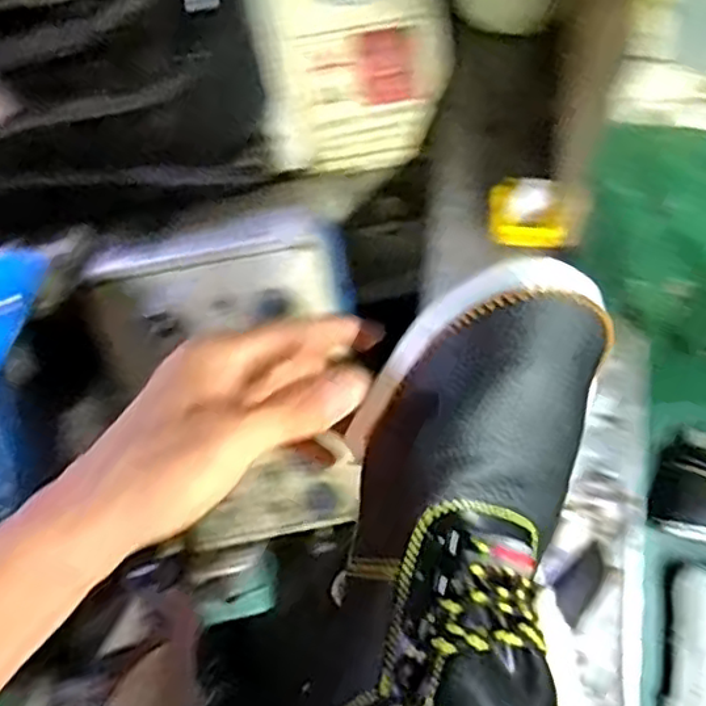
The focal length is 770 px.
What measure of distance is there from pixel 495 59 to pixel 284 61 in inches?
9.30

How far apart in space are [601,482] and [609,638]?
0.148 meters

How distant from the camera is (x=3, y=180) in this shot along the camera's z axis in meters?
0.769

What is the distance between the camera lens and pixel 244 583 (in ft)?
2.870

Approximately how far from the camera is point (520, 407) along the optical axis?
34.5 cm

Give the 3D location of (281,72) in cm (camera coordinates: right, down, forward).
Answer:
(-7.7, -30.9, 86.2)

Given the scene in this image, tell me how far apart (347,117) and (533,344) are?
0.628 m

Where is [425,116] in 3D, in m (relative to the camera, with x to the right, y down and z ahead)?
(0.088, -0.280, 0.911)

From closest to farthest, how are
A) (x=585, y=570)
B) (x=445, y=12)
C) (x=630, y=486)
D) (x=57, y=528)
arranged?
(x=57, y=528)
(x=585, y=570)
(x=630, y=486)
(x=445, y=12)

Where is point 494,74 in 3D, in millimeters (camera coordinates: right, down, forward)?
(162, -316, 869)

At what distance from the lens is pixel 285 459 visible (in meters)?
0.861

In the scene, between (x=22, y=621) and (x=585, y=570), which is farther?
(x=585, y=570)

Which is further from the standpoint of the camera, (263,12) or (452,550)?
(263,12)

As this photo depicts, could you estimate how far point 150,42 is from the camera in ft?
2.547

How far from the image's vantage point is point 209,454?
0.326m

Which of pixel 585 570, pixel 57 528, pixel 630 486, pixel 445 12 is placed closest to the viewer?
pixel 57 528

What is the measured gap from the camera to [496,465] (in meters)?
0.346

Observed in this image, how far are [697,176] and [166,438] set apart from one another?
0.490 m

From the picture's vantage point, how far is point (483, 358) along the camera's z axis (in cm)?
34.3

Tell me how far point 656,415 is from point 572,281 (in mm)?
551

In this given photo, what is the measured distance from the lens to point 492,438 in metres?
0.345

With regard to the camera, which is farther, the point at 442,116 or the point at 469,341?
the point at 442,116

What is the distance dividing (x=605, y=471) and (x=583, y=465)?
2.3cm
